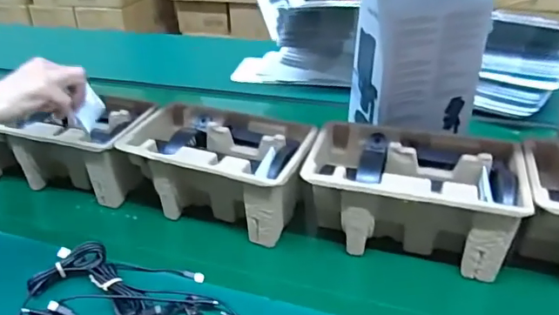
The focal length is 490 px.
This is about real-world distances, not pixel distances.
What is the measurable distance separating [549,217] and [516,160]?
0.077 metres

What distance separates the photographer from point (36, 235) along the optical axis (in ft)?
2.408

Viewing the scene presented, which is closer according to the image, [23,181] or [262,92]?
[23,181]

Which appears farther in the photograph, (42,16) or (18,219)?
(42,16)

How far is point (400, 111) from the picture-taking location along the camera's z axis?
2.419 ft

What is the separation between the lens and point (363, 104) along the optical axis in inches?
30.98

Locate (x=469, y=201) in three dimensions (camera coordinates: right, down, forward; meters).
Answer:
(0.184, 0.044, 0.508)

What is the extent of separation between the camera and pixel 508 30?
0.902m

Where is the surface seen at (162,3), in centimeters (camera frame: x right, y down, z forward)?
(-59.0, -76.4, 241.1)

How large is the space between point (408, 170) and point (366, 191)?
10.2cm

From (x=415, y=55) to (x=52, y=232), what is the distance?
1.913 ft

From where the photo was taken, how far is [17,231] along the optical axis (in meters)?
0.744

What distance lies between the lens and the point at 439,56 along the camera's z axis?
70.3cm

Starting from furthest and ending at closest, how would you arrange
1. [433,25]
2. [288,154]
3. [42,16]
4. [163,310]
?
1. [42,16]
2. [433,25]
3. [288,154]
4. [163,310]

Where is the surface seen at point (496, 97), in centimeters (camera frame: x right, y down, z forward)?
(36.4, -10.2, 88.9)

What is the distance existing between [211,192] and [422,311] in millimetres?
286

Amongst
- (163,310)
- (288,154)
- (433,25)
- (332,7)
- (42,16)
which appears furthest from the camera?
(42,16)

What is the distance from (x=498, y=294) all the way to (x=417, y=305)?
8.4 cm

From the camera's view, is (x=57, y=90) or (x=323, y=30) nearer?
(x=57, y=90)

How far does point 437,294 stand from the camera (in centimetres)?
57.3

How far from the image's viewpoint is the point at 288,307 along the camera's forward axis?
51.3 centimetres

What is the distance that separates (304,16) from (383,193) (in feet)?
1.713

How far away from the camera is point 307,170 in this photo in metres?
0.552
